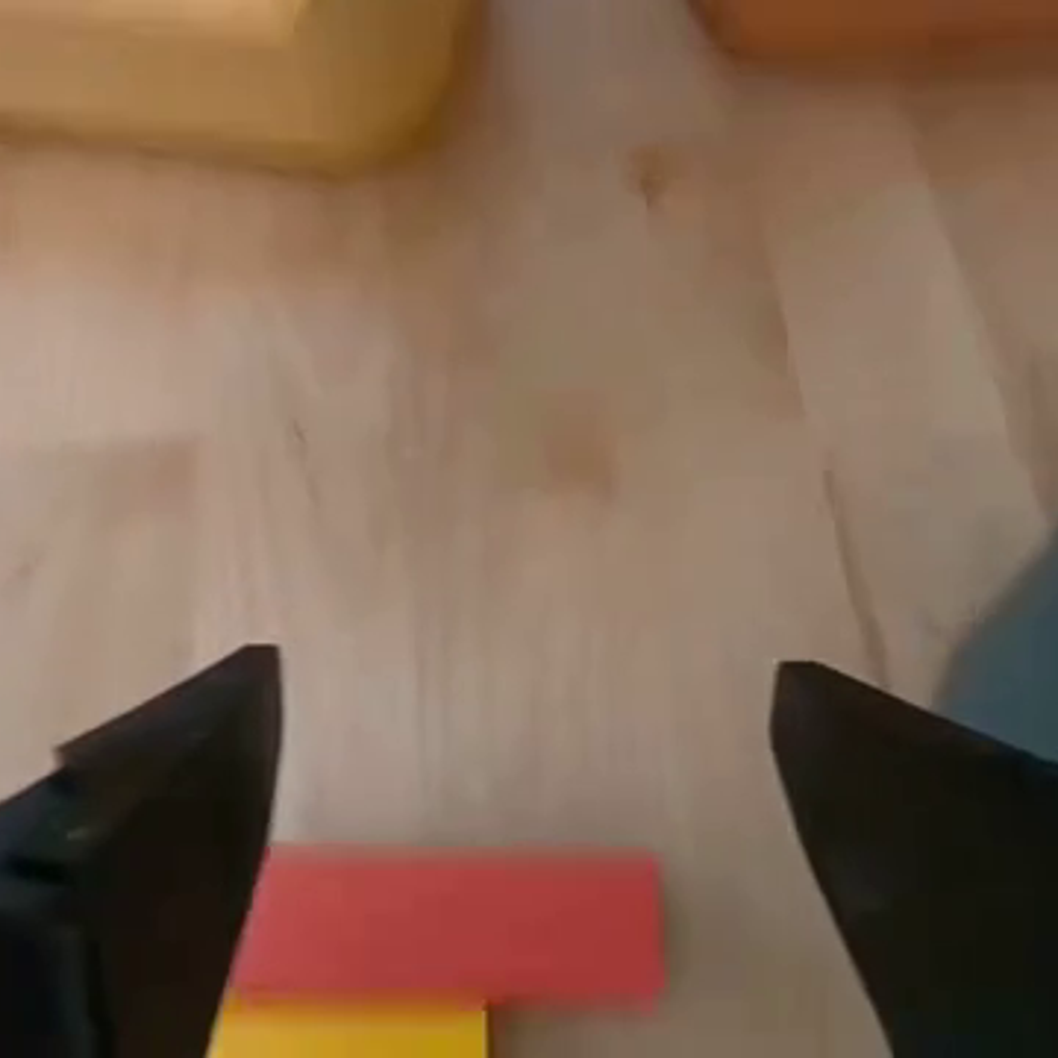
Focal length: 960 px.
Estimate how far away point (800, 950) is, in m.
0.178
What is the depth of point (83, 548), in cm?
20.9
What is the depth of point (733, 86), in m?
0.256
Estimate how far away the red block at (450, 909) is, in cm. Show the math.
Actual size: about 2.4 cm
Edges: (449, 997), (451, 850)
Size in the image = sqrt((451 - 449)^2 + (997 - 850)^2) = 147 px
Distance from the camera = focal length * actual size / size in the image = 960 * 2.4 / 147 = 15.7 cm
